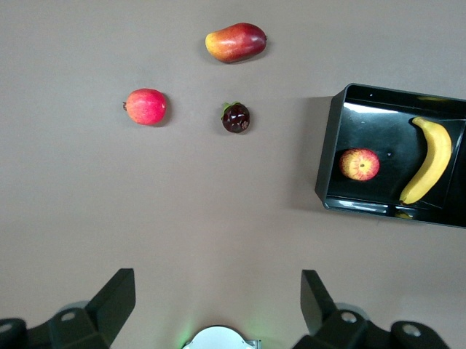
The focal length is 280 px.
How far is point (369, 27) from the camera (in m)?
0.590
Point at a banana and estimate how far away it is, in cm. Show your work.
Position in the image: (434, 165)
Endpoints: (422, 197), (434, 122)
Size in pixels = √((434 - 422)² + (197 - 122)²) = 76 px
True size ≈ 16.0 cm
Distance from the camera = focal length · true size / size in pixels = 280 · 16.0 / 76 = 58.9 cm
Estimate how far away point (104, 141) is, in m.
0.638
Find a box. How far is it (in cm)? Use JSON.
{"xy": [369, 116], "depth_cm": 61.9}
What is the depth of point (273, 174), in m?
0.644
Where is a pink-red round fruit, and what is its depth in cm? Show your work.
Position in the image: (144, 105)
Endpoints: (124, 106), (165, 106)
Size in pixels = 165 - 124 = 41 px
True size ≈ 8.2 cm
Distance from the camera = focal length · true size / size in pixels = 280 · 8.2 / 41 = 56.0 cm
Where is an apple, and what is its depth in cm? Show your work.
Position in the image: (360, 163)
Endpoints: (339, 164), (379, 164)
Size in pixels = 379 - 339 = 40 px
True size ≈ 7.7 cm
Distance from the camera = focal length · true size / size in pixels = 280 · 7.7 / 40 = 53.9 cm
